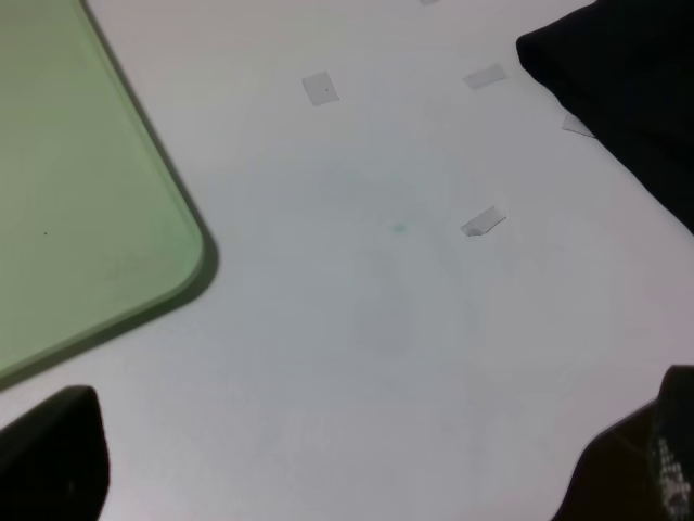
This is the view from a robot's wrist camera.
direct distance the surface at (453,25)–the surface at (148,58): 239 millimeters.
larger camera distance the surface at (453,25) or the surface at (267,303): The surface at (453,25).
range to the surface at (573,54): 469 millimeters.
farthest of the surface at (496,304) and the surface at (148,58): The surface at (148,58).
